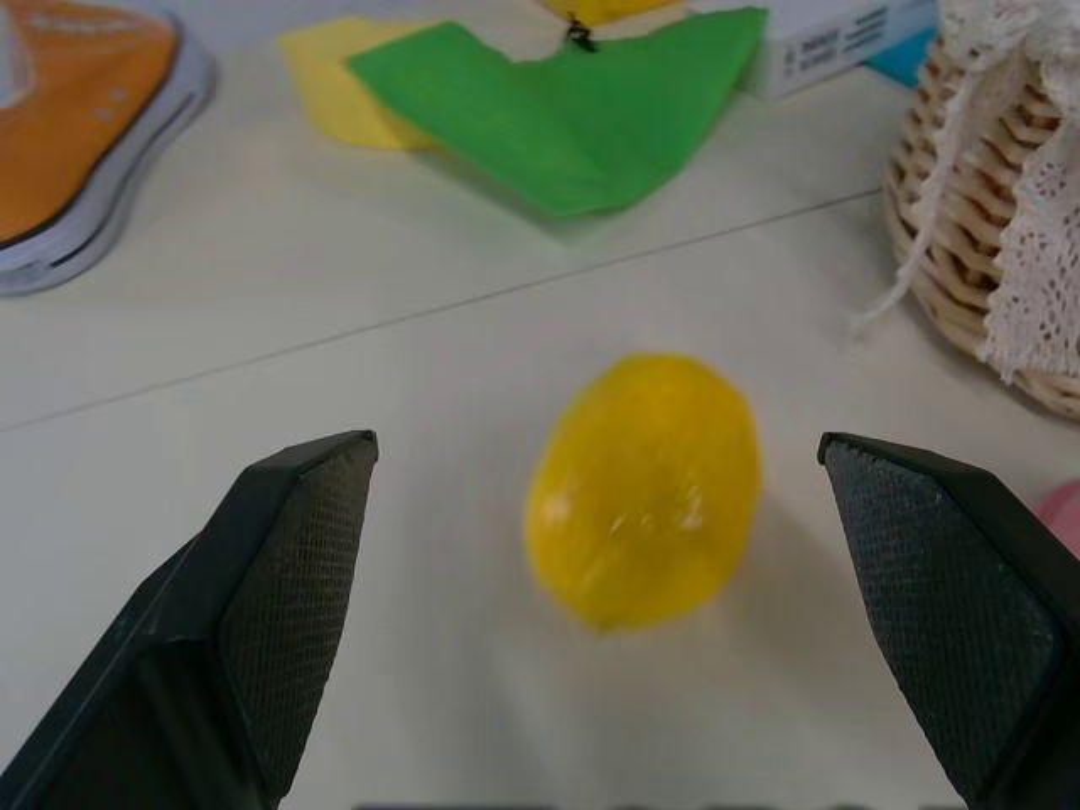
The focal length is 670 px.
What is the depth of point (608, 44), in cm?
39.0
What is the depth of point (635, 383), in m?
0.16
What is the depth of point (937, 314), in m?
0.21
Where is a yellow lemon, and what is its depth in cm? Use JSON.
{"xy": [647, 480], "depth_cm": 14.9}
